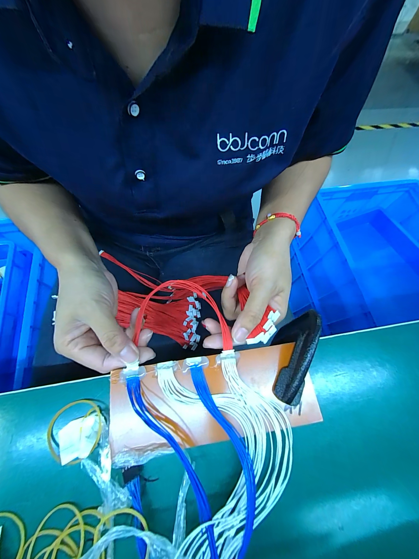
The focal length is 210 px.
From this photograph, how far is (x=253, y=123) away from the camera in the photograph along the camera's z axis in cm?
19.3

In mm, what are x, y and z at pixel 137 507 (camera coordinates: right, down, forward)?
(-58, 182, 164)

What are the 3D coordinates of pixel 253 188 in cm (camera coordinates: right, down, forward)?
(5.4, -11.1, 25.2)

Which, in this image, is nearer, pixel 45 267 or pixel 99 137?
pixel 99 137

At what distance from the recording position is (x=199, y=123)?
0.618ft

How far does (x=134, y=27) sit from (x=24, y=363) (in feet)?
2.037

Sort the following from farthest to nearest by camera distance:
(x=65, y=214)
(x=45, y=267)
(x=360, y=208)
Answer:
(x=360, y=208)
(x=45, y=267)
(x=65, y=214)

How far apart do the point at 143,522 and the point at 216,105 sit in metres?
0.345

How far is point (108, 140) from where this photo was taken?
0.628ft

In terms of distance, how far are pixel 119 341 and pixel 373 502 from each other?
399 mm

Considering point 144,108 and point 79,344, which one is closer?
point 144,108

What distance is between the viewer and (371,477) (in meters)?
0.287

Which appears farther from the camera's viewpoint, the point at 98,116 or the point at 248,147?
the point at 248,147

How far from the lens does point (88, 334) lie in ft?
0.681

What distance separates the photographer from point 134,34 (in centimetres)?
15.0

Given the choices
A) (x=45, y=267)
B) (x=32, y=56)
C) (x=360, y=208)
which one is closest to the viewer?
(x=32, y=56)

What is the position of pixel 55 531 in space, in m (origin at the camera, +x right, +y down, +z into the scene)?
(-0.122, 0.200, 0.163)

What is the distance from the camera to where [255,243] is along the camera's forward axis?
25.4 centimetres

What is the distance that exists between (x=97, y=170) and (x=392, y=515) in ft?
1.790

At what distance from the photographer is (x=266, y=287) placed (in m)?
0.206

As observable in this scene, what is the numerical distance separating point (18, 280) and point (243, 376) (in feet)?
2.340

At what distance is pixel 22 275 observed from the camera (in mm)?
613

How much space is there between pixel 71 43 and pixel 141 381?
25.8 cm
